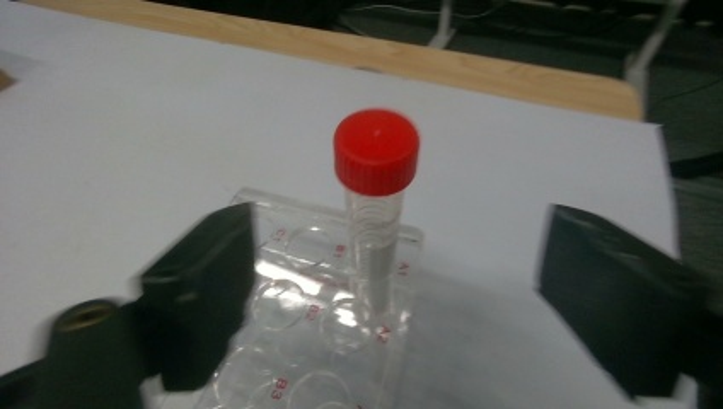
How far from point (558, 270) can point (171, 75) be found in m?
0.372

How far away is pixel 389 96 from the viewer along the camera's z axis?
314 mm

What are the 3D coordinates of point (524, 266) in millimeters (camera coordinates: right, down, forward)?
(91, 34, 205)

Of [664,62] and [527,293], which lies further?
[664,62]

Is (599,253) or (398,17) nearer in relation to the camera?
(599,253)

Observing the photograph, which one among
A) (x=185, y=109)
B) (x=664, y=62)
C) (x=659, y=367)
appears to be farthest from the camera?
(x=664, y=62)

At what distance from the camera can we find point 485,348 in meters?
0.179

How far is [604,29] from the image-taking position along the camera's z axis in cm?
156.7

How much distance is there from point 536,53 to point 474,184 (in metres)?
1.499

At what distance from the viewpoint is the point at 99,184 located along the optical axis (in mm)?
259

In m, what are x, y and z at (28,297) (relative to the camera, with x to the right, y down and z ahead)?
(-0.185, 0.051, 0.205)

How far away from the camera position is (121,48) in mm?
385

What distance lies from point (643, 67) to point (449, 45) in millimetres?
701

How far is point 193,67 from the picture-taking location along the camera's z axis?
35.5cm

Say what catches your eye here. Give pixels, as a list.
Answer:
- clear plastic rack (292, 290)

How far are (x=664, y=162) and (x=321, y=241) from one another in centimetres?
25.3

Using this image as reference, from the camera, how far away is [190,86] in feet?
1.100

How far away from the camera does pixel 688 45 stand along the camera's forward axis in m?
1.500
